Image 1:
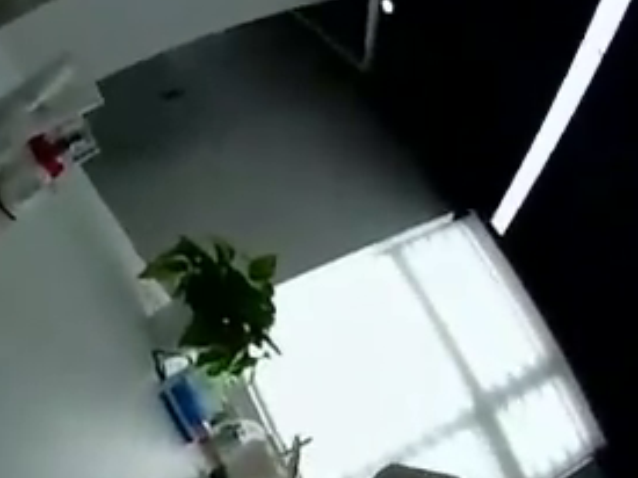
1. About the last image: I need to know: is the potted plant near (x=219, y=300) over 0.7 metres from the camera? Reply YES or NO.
YES
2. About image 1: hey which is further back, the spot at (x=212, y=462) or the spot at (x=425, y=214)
the spot at (x=425, y=214)
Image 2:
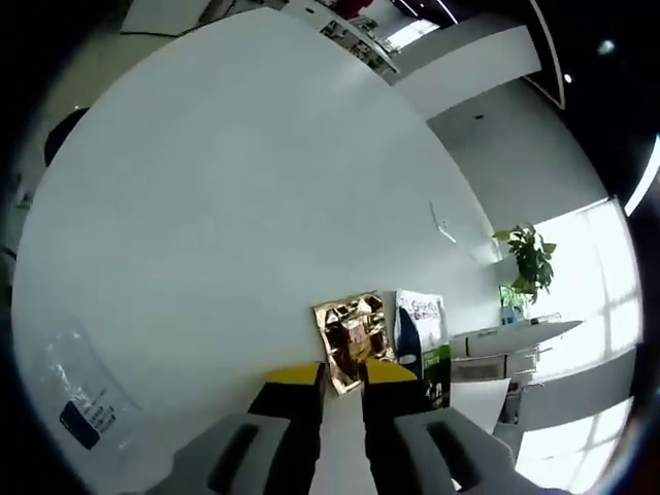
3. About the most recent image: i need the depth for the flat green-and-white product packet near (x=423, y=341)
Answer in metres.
approx. 0.19 metres
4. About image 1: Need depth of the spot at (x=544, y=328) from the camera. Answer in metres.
approx. 2.76 metres
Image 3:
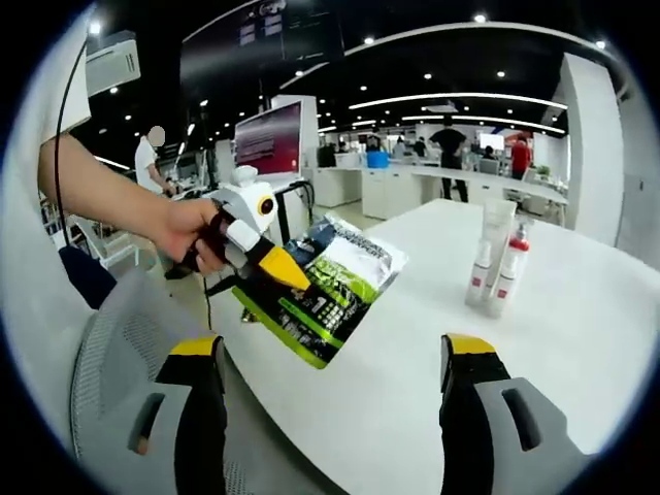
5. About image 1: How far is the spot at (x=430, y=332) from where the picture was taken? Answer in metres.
approx. 2.70 metres
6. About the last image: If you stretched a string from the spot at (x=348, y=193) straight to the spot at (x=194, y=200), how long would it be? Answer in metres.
approx. 3.89 metres
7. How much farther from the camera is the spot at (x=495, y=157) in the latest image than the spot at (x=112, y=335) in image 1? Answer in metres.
2.38 metres
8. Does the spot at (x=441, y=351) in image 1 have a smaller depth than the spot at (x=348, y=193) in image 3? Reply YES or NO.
YES
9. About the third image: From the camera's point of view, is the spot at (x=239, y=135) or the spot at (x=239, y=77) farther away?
the spot at (x=239, y=77)
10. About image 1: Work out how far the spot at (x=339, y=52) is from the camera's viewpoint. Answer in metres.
approx. 3.58 metres
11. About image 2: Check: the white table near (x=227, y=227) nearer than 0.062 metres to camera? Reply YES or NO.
NO
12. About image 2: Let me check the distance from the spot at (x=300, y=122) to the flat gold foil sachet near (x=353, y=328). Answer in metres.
approx. 0.18 metres
